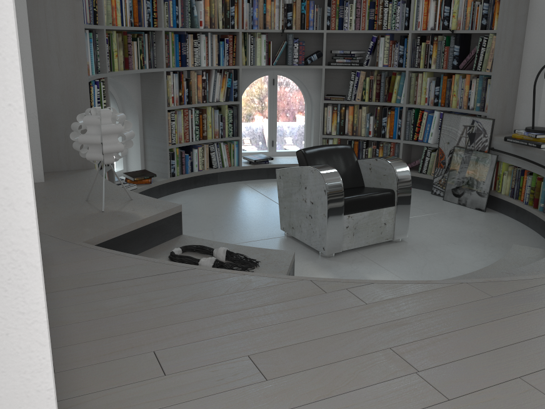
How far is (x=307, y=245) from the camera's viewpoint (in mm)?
4390

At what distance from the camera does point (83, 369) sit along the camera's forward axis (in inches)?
60.0

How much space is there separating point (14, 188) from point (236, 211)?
14.0 ft

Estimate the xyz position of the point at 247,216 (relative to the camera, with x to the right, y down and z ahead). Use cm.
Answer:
(-23, 11, 508)

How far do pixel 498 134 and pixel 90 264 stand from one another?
441 centimetres

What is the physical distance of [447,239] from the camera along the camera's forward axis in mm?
4577

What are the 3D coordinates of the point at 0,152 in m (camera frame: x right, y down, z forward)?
(-0.46, -0.09, 0.92)

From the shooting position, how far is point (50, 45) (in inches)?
138

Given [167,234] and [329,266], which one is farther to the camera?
[329,266]

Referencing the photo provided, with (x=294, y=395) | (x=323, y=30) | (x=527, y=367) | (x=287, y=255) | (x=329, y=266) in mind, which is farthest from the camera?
(x=323, y=30)

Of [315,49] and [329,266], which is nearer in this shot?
[329,266]

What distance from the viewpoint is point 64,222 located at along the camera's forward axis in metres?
2.71

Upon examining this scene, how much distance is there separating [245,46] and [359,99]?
1389 millimetres

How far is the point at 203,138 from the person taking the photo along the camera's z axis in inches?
234

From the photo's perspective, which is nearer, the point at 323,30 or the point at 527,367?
the point at 527,367

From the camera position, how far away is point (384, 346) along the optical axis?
167 centimetres

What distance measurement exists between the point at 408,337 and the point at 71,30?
2.92m

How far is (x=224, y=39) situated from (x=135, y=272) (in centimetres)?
419

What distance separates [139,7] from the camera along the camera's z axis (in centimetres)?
499

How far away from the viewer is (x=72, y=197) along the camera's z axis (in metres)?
3.13

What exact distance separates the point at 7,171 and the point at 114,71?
13.5 feet

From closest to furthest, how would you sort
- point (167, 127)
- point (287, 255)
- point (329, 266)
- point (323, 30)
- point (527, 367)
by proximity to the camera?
point (527, 367) → point (287, 255) → point (329, 266) → point (167, 127) → point (323, 30)

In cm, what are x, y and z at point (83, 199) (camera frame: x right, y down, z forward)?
(-106, -3, 310)
